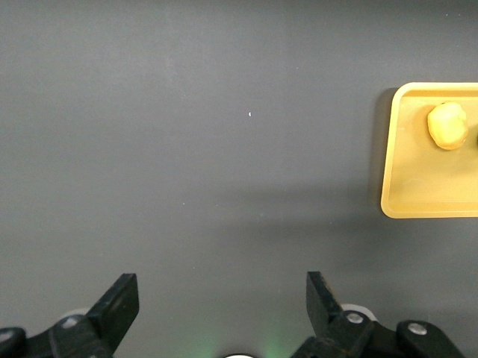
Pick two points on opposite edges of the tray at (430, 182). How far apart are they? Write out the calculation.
Physical span: about 26.7 cm
Edges: (429, 83), (429, 217)
Span in pixels = 217 - 83 = 134 px
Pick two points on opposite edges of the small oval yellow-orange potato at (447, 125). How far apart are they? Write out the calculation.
Physical span: about 9.2 cm
Edges: (444, 103), (451, 149)
Span in pixels = sqrt((451 - 444)^2 + (149 - 103)^2) = 47 px
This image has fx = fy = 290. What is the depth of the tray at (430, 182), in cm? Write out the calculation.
Depth = focal length * physical span / span in pixels = 290 * 26.7 / 134 = 57.8 cm
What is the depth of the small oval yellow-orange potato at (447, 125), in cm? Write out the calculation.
Depth = focal length * physical span / span in pixels = 290 * 9.2 / 47 = 56.8 cm
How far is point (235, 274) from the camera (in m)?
0.627
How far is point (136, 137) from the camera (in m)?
0.554
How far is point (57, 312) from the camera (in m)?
0.631
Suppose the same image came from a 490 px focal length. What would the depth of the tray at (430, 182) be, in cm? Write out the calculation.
Depth = focal length * physical span / span in pixels = 490 * 26.7 / 134 = 97.6 cm
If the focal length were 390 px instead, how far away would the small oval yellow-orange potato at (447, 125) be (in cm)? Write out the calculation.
Depth = focal length * physical span / span in pixels = 390 * 9.2 / 47 = 76.3 cm
